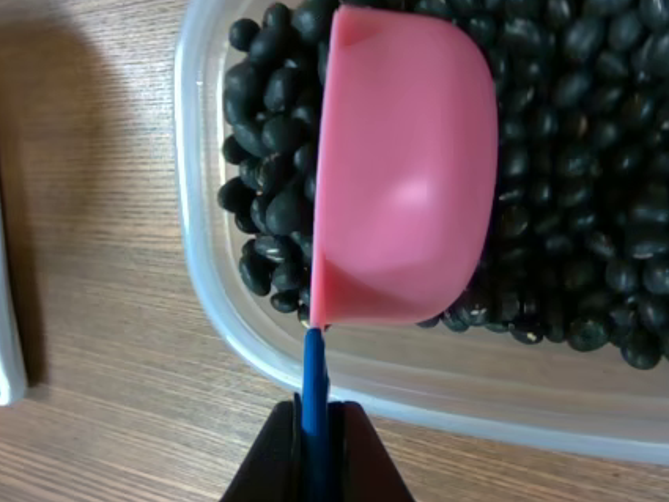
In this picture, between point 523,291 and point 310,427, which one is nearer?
point 310,427

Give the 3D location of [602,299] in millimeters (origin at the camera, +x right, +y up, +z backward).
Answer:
(63, -12, -122)

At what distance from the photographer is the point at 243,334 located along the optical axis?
0.132 m

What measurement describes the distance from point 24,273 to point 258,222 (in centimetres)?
20.5

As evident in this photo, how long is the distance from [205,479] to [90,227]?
0.135 metres

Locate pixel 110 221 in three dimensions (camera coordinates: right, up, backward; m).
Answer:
(-0.107, 0.014, -0.241)

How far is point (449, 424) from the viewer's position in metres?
0.118

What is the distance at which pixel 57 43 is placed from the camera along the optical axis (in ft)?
0.773

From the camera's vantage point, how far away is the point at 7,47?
0.817 feet

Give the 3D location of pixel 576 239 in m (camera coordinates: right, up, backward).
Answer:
(0.059, 0.003, -0.124)

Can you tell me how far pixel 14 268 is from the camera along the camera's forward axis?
0.274 metres

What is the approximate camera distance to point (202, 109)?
0.129 m

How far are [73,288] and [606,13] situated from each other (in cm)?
25.4

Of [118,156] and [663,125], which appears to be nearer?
[663,125]

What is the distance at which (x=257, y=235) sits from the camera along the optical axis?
0.137m

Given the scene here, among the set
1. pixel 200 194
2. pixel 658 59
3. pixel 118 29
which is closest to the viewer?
pixel 658 59

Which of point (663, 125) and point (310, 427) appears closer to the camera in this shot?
point (310, 427)

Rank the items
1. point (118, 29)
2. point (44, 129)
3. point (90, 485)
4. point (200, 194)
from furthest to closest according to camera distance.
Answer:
point (90, 485), point (44, 129), point (118, 29), point (200, 194)

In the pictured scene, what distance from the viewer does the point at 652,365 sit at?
115 mm

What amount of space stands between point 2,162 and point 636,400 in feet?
0.972

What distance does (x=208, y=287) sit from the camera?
0.132m

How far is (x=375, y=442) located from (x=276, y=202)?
67 mm

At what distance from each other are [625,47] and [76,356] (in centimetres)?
27.3
